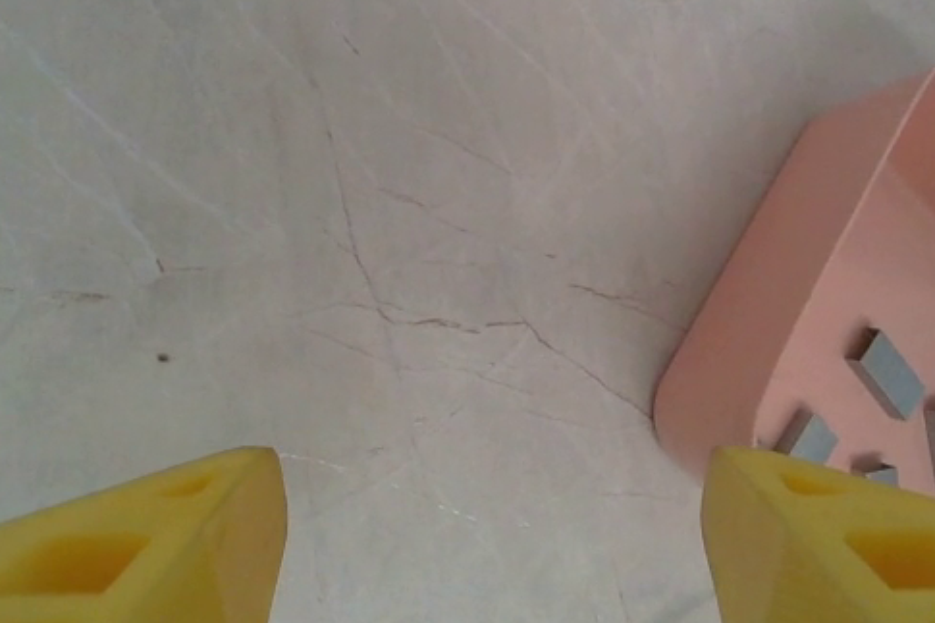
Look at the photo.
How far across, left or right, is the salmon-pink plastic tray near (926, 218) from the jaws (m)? About 0.139 meters to the right, I think.
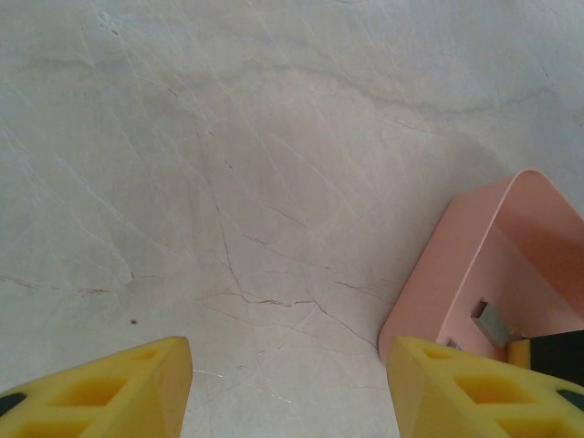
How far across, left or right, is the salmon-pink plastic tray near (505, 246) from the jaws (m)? About 0.141 meters to the right, I think.
